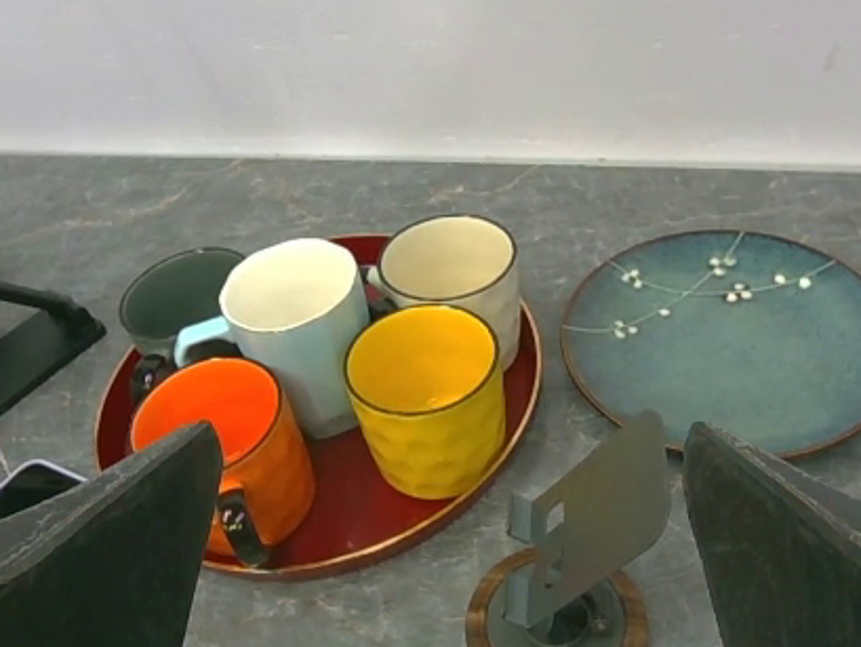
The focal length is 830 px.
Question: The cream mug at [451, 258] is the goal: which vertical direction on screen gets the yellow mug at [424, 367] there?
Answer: up

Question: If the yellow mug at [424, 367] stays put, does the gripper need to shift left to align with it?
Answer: yep

